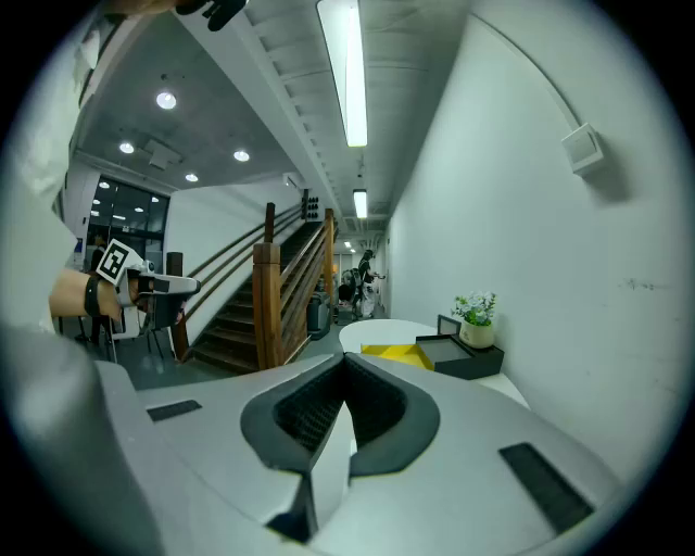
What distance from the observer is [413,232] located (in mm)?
1674

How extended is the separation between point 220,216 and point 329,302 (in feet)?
7.25

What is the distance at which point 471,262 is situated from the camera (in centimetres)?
65.9

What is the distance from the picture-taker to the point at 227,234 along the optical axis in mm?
2212

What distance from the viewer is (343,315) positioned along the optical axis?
3.01m

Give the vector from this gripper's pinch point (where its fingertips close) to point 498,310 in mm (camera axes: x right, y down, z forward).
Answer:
(553, 73, 358)

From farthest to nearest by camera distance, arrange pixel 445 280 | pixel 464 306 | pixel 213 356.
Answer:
pixel 213 356
pixel 445 280
pixel 464 306

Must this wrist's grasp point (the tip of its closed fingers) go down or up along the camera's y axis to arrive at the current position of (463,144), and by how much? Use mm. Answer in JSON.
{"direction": "up", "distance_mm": 693}

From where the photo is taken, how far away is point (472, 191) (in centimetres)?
59.4

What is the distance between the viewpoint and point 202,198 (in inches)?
66.72

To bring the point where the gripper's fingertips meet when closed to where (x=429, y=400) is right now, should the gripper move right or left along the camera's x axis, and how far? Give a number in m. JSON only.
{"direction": "right", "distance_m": 0.040}

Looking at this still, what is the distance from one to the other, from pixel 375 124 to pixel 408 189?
0.80 m

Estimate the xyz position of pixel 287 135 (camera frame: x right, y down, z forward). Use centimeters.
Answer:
(-55.1, -127.0, 117.4)

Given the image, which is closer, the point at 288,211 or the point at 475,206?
the point at 475,206

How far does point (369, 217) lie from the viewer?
11.433 ft

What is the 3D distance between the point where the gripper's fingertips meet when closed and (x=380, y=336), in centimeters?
75.8

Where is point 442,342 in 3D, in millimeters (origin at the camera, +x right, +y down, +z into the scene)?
(364, 261, 558)

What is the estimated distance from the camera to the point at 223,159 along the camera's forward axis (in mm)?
2006

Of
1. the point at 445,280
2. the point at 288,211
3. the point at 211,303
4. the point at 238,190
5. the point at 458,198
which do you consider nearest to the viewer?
the point at 458,198

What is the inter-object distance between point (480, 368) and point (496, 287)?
0.30 m

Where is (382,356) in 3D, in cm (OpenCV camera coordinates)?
(13.7, 32.2, 60.2)

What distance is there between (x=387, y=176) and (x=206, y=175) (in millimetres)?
2803

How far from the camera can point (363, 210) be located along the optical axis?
2.83m

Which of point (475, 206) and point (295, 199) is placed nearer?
point (475, 206)

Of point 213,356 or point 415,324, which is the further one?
point 213,356

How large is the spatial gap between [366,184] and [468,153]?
215.9 centimetres

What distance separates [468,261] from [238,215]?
3151 millimetres
